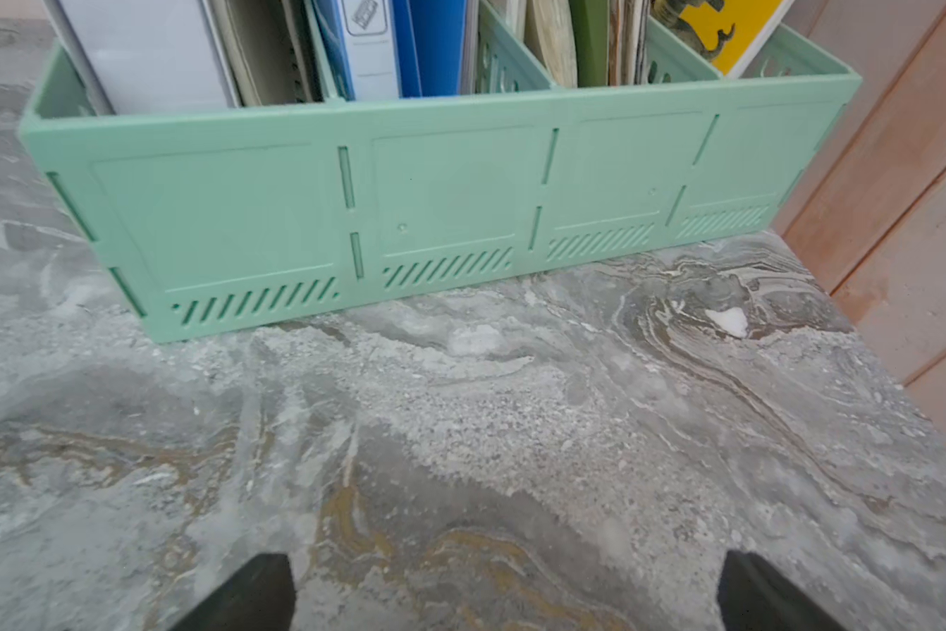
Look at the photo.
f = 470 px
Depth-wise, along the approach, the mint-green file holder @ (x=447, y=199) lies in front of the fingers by 12.5 centimetres.
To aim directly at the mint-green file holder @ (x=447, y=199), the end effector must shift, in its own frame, up.
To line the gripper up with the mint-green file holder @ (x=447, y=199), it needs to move 2.7 centimetres to the left.
